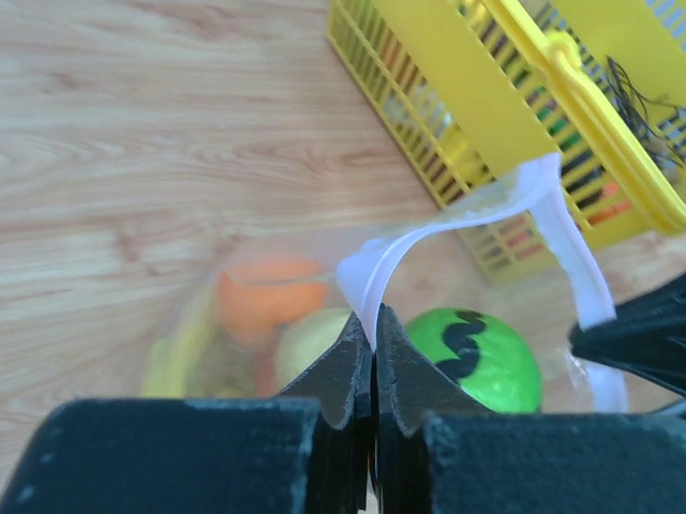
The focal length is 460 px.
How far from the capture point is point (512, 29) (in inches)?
12.93

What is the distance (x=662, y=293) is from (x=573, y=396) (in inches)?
13.71

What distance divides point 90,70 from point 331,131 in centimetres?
24.5

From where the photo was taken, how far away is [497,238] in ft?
1.517

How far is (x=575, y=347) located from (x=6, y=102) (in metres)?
0.498

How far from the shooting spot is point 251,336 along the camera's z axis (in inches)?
16.07

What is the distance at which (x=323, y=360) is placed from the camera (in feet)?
0.325

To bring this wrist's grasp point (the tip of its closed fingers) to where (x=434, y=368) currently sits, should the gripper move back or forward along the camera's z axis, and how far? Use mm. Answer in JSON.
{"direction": "back", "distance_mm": 55}

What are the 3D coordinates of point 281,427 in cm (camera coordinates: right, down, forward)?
(-0.4, 1.2, 3.4)

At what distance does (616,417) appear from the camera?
0.106ft

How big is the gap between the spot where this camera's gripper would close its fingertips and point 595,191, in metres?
0.271

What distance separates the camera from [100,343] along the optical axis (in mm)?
378

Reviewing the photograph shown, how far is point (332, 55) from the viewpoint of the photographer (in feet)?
1.893

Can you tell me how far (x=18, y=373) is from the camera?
355mm

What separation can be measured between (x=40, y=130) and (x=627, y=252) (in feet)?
2.252

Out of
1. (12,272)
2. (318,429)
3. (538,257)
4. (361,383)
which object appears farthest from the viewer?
(538,257)

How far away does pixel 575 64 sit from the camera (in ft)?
1.000

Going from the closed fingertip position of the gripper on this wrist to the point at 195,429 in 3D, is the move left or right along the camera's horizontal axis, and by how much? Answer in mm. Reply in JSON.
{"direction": "left", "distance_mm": 21}

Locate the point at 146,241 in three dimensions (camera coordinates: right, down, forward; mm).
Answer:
(-172, -14, 420)

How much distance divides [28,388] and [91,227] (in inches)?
5.33

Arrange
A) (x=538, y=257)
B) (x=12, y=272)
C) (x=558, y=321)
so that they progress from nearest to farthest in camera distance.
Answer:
1. (x=12, y=272)
2. (x=538, y=257)
3. (x=558, y=321)

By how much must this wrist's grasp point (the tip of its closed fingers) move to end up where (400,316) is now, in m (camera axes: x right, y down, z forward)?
(0.048, 0.041, 0.314)

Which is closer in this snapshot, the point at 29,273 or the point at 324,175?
the point at 29,273

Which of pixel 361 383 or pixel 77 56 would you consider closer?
pixel 361 383

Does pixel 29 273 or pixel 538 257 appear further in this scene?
pixel 538 257

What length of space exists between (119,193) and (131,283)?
8.7 cm

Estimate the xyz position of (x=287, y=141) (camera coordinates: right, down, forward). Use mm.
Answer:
(-58, -124, 506)
